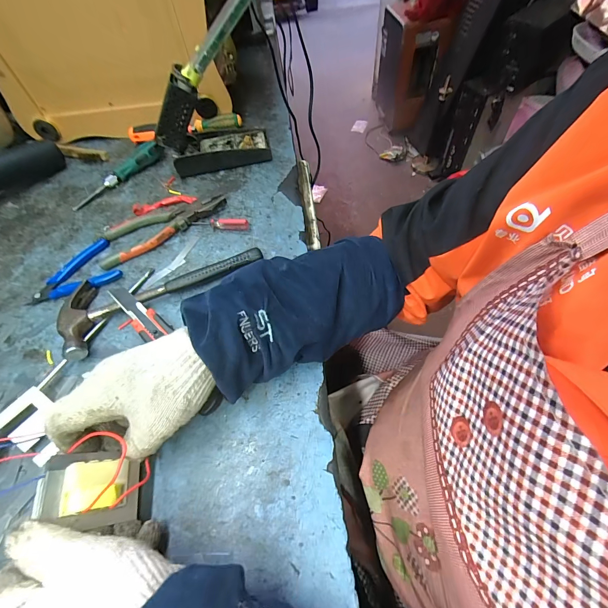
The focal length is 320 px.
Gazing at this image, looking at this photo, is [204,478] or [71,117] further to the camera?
[71,117]

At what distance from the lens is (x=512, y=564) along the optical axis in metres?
0.16

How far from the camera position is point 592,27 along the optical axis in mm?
1128

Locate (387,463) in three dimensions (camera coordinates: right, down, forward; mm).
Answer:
(83, 160, 321)

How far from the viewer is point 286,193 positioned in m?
0.51

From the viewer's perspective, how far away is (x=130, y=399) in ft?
0.81

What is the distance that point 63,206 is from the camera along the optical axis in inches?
20.95

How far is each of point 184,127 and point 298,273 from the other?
353 mm

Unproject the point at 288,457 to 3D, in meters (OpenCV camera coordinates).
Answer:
(-0.015, 0.145, 0.304)

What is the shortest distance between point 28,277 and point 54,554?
1.273 ft

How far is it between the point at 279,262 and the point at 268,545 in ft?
0.86

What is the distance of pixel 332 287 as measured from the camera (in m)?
0.31

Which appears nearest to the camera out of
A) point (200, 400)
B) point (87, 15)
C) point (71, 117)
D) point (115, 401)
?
point (115, 401)

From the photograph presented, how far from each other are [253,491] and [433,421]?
0.580 feet

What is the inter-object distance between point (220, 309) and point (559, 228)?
0.25 meters

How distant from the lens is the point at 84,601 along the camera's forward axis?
7.55 inches

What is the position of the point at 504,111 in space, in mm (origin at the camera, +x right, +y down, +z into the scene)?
(905, -869, 1447)

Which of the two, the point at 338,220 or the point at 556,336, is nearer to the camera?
the point at 556,336

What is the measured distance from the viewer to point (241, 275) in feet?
0.98

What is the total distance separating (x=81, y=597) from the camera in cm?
19.3

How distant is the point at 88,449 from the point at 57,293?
245 millimetres

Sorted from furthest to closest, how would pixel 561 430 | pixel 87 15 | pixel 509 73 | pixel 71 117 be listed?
pixel 509 73 → pixel 71 117 → pixel 87 15 → pixel 561 430

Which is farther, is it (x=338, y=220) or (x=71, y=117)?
(x=338, y=220)
